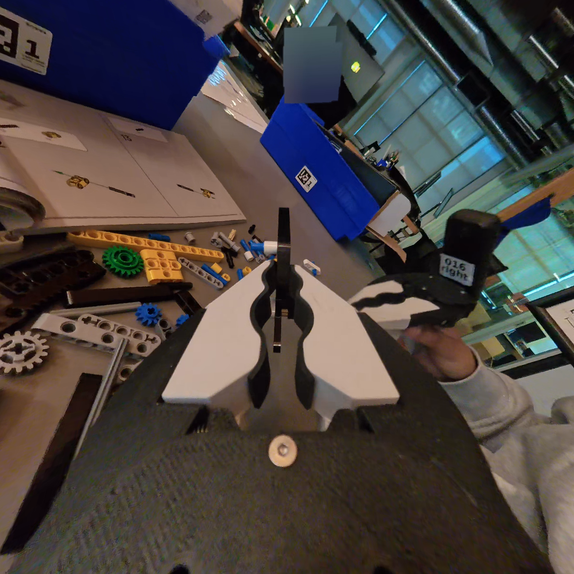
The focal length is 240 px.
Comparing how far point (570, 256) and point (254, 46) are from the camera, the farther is point (570, 256).
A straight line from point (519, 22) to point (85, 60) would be five hundred ten centimetres long.
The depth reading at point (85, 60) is eighteen centimetres.
